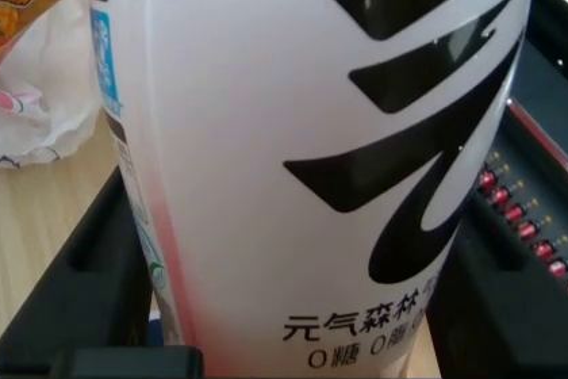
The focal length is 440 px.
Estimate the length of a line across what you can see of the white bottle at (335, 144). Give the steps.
Actual size ≈ 5.6 cm
Endpoints: (119, 144), (490, 144)
Apparent size = 490 − 119 = 371 px
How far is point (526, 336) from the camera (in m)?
0.066
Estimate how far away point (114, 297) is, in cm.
7.2
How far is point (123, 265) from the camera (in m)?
0.079
